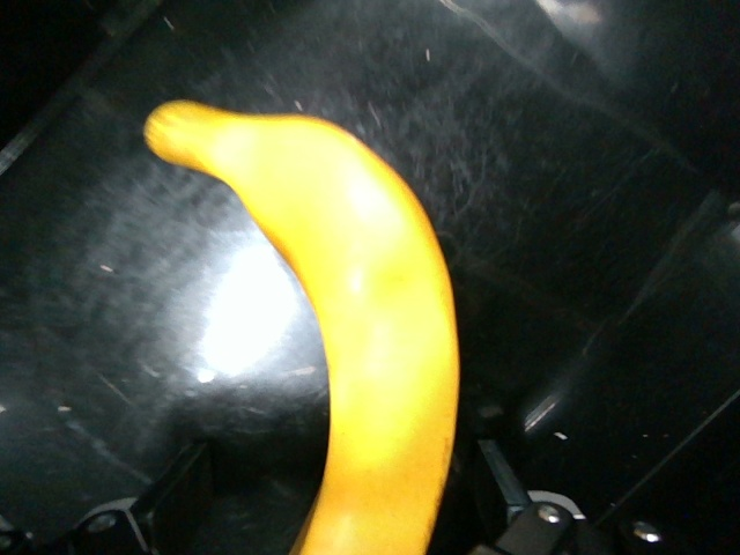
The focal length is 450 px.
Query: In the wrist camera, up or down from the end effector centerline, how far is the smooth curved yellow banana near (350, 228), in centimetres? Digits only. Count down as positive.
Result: -8.0
